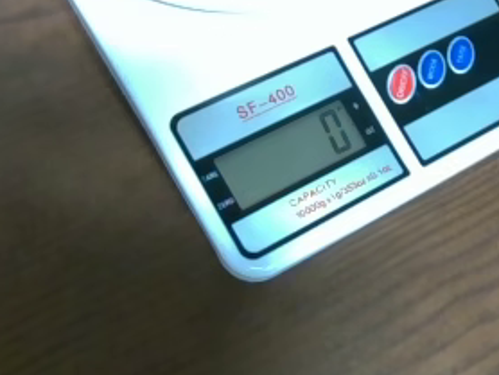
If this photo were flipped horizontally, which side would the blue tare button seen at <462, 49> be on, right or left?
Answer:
left
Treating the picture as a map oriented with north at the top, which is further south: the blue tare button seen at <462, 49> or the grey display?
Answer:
the grey display
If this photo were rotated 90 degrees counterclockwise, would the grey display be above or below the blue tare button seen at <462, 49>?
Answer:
below
